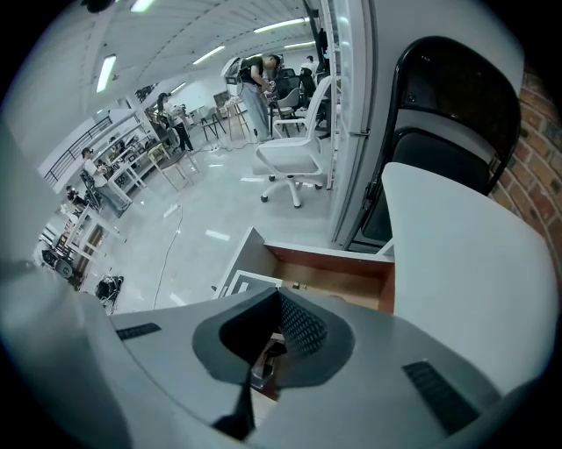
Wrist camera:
point 229,129 camera distance = 9.0 feet
viewer distance to point 274,150 = 2.3 feet
point 386,152 range from camera = 0.9 feet
depth at point 184,164 = 7.9 feet
point 266,116-point 359,226 closer to camera = point 359,226
distance from camera to point 206,182 = 5.5 feet
